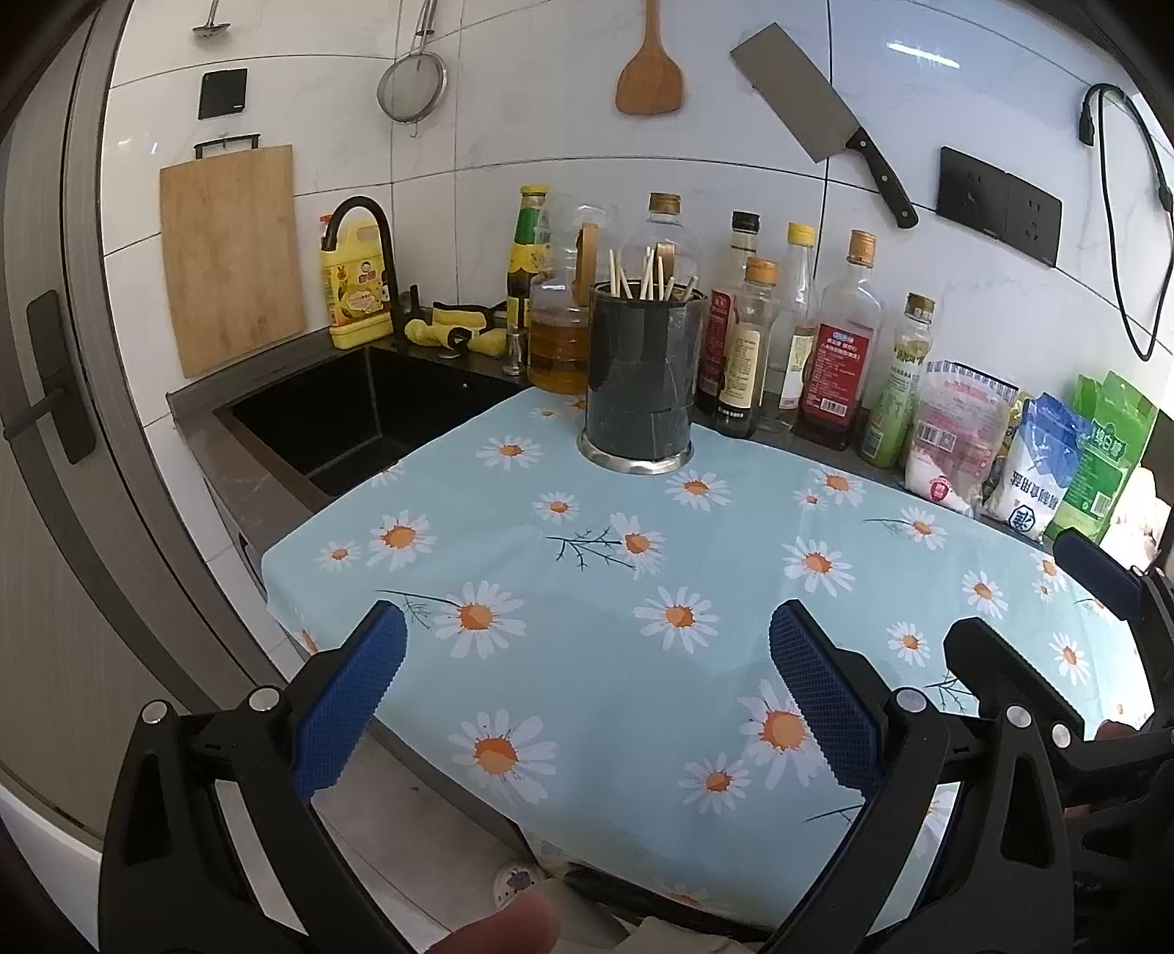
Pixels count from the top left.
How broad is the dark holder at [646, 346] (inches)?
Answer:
3.8
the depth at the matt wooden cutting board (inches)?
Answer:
20.3
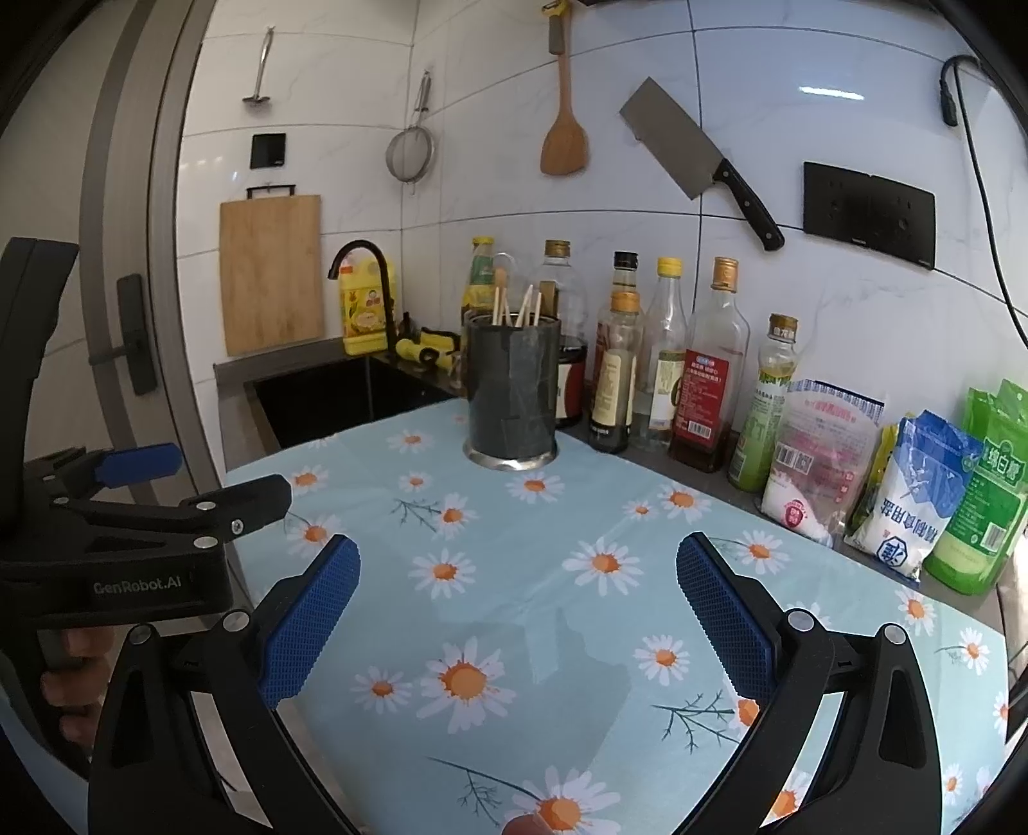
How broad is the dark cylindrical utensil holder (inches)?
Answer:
4.0
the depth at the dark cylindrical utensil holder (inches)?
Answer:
16.1
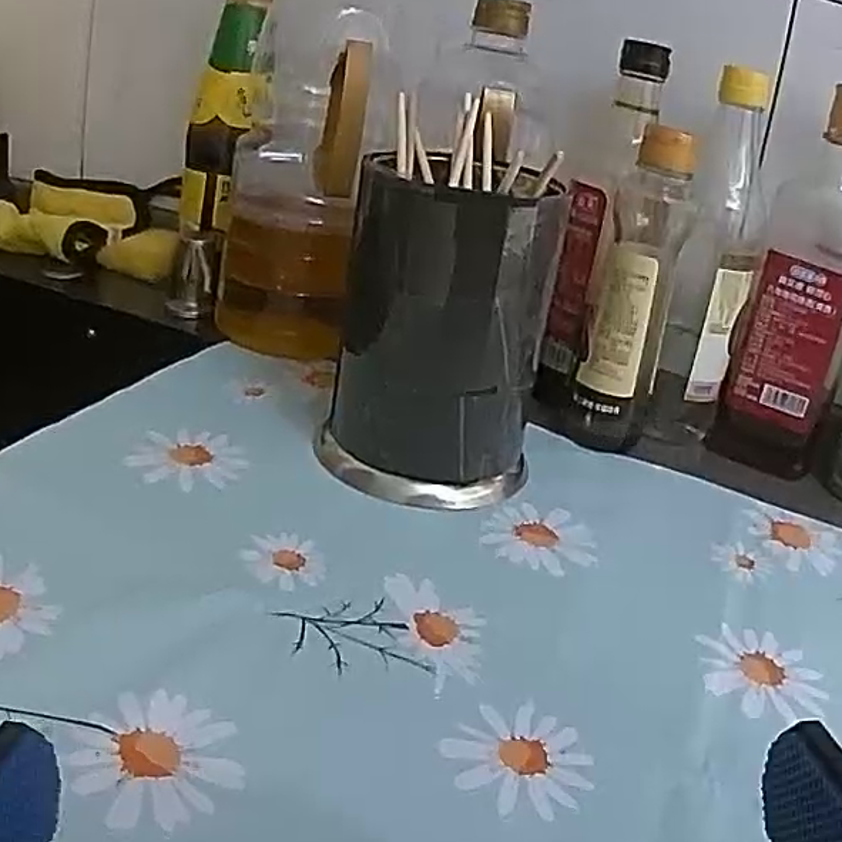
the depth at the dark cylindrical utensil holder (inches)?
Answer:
15.6
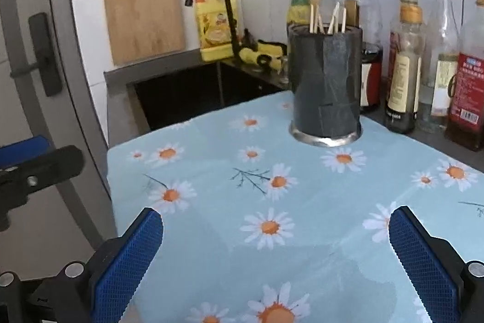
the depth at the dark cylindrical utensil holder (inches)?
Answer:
14.2
